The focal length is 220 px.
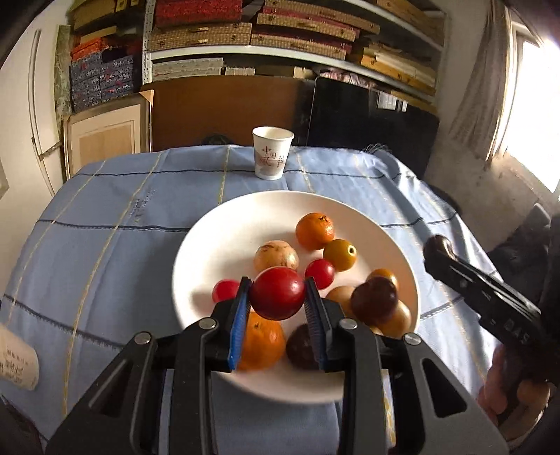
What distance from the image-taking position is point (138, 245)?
235 millimetres

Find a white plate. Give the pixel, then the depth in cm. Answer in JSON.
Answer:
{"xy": [196, 259], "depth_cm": 20.5}

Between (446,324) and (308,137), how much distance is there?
108.6 centimetres

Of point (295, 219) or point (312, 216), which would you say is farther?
point (295, 219)

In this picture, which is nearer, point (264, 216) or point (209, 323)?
point (209, 323)

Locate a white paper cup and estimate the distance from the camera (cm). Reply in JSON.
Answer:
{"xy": [272, 152], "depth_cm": 34.4}

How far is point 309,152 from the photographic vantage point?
18.67 inches

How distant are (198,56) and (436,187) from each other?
69.31 inches

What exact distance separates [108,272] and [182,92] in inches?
42.09

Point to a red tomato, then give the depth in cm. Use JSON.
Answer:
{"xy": [277, 293], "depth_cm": 10.2}

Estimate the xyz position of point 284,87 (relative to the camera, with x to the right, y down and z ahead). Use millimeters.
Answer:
(42, -762, 964)

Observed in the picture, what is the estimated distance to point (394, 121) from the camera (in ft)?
3.439

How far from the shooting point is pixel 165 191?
1.064 ft

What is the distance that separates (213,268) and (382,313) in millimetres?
167

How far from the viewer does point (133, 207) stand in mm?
286

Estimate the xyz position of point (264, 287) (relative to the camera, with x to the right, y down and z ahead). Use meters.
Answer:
(-0.006, 0.028, 0.104)

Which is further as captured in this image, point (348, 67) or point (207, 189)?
point (348, 67)

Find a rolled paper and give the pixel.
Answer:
(16,364)

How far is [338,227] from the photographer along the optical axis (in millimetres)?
286

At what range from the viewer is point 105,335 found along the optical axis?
0.144m

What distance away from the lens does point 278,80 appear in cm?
93.5
